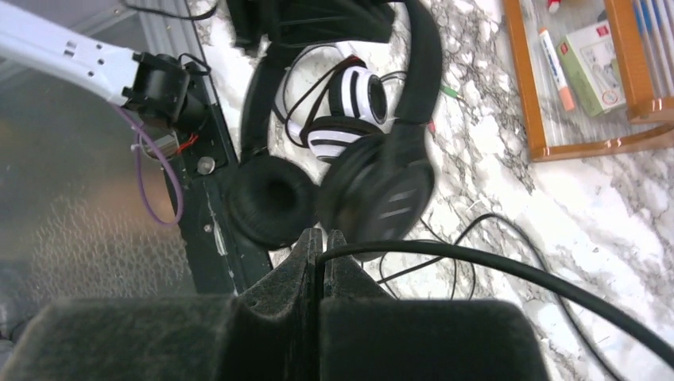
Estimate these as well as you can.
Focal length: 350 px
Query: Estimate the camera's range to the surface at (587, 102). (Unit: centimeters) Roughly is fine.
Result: 44
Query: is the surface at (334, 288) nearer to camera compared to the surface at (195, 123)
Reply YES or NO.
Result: YES
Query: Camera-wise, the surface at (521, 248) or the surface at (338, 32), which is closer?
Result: surface at (338, 32)
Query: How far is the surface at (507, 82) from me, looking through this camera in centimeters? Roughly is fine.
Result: 50
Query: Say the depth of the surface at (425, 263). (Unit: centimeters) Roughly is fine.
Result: 48
